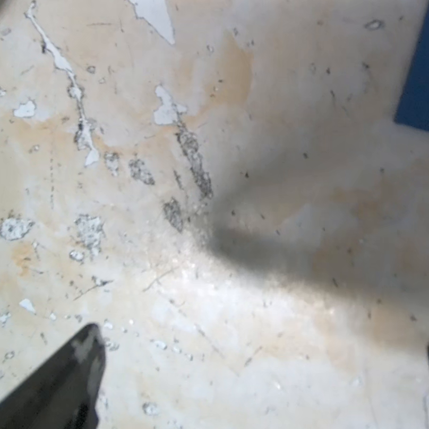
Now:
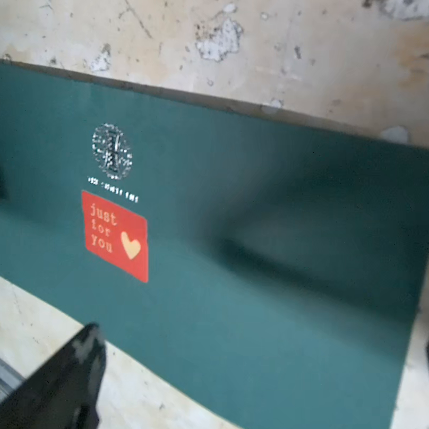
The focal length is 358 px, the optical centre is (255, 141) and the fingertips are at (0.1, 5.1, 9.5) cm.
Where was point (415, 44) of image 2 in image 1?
[19, 253]
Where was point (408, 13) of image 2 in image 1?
[12, 236]
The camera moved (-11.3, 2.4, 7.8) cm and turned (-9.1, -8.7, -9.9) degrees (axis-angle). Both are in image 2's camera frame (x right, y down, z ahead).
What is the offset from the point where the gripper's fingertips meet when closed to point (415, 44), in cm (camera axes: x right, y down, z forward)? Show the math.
Same point in image 1: (19, 253)
Lens distortion: small
Corrected for the turn = (19, 253) rotated by (9.1, 8.7, 9.9) degrees = (86, 154)
Parallax in x = 86 - 415 = -329 px
Pixels from centre = 86 - 255 = -169 px
Depth = (focal length · move right - pixels from centre · move ahead) / parallax = (358 · (-11.3) - (-169) · 7.8) / (-329) = (-4045.4 - (-1318.2)) / (-329) = -2727.2 / (-329) = 8.3 cm
Right of the camera = (x - centre x) · depth / focal length = (415 - 255) · 8.3 / 358 = 3.7 cm
Down from the camera = (y - centre y) · depth / focal length = (44 - 141) · 8.3 / 358 = -2.2 cm
From the fingertips = (right, down, depth) - fingertips = (3.7, -2.2, 8.3) - (0.1, 5.1, 9.5) = (3.6, -7.3, -1.2) cm
Between the fingers? no
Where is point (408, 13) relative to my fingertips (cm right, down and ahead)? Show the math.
Same point in image 1: (12, 236)
Lens distortion: small
Corrected for the turn = (12, 236) rotated by (9.1, 8.7, 9.9) degrees = (82, 138)
Parallax in x = 82 - 408 = -326 px
Pixels from centre = 82 - 255 = -173 px
Depth = (focal length · move right - pixels from centre · move ahead) / parallax = (358 · (-11.3) - (-173) · 7.8) / (-326) = (-4045.4 - (-1349.4)) / (-326) = -2696 / (-326) = 8.3 cm
Right of the camera ≈ 3.5 cm
Down from the camera ≈ -2.7 cm
From the fingertips = (right, down, depth) - fingertips = (3.5, -2.7, 8.3) - (0.1, 5.1, 9.5) = (3.4, -7.8, -1.2) cm
Between the fingers? no
